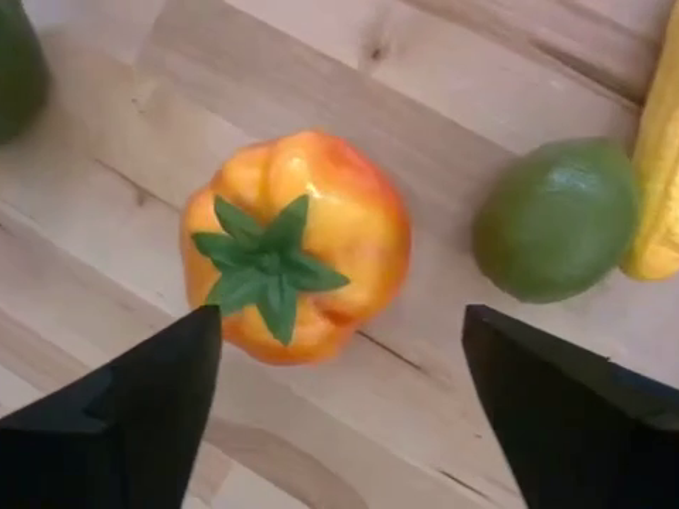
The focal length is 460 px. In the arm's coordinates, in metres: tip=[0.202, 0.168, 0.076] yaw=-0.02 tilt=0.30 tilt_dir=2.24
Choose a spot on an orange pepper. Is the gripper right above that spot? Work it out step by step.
Orange pepper: at (302, 275)
Spot straight below the gripper: (365, 299)
Gap right in the image ~ -0.019 m
Gap up in the image ~ 0.008 m
Image right, in the arm's axes = (cos(yaw), sin(yaw)) = (cos(-0.02), sin(-0.02)) = (1.000, -0.020)
Image up, in the arm's axes = (-sin(yaw), cos(yaw)) = (0.020, 1.000)
Move = gap right * image right + gap up * image up = -0.019 * (1.000, -0.020) + 0.008 * (0.020, 1.000) = (-0.019, 0.008) m
Target = tip + move = (0.202, 0.168) + (-0.019, 0.008) = (0.183, 0.176) m
Length of the move = sqrt((-0.019)**2 + 0.008**2) = 0.021 m
Lined up (within 0.02 m)? 0.021 >= 0.02, so no
